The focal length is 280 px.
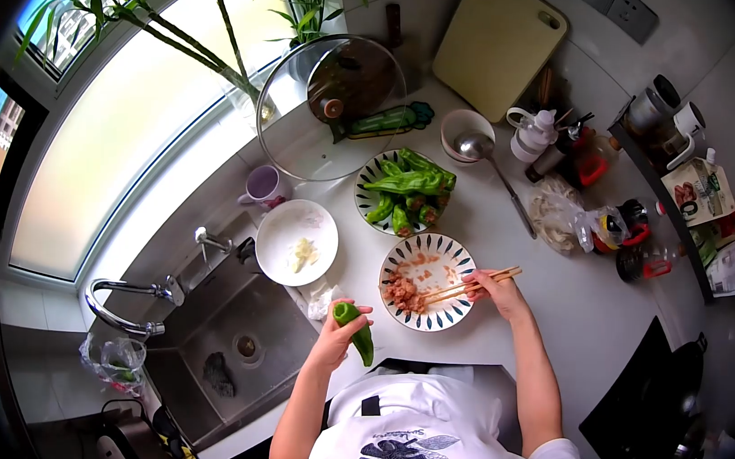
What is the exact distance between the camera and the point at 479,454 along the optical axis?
197 mm

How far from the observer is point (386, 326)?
0.584 meters

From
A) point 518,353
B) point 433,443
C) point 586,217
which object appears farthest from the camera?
point 586,217

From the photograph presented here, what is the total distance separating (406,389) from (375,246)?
12.71 inches

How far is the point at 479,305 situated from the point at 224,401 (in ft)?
2.954

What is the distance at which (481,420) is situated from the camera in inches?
14.13

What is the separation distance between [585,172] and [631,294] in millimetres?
387

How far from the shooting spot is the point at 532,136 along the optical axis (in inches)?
18.82

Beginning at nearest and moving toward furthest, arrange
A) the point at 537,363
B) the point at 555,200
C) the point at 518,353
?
the point at 537,363 → the point at 518,353 → the point at 555,200

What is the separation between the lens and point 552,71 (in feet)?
1.560

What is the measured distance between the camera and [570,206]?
50.6cm

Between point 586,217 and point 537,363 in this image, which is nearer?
point 537,363

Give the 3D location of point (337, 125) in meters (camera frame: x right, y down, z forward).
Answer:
(-0.075, -0.255, 0.645)

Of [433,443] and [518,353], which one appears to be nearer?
[433,443]

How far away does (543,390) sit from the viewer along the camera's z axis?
1.067 ft

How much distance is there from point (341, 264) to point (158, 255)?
518 millimetres

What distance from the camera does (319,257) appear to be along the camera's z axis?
2.064 feet

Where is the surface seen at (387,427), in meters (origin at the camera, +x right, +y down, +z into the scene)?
(0.022, 0.249, 0.284)

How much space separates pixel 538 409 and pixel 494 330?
0.829ft

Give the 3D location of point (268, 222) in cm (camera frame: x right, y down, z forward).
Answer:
(-23.7, -1.8, 63.7)

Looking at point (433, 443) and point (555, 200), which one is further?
point (555, 200)

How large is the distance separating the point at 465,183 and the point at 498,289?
30.9cm

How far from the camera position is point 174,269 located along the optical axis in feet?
2.140
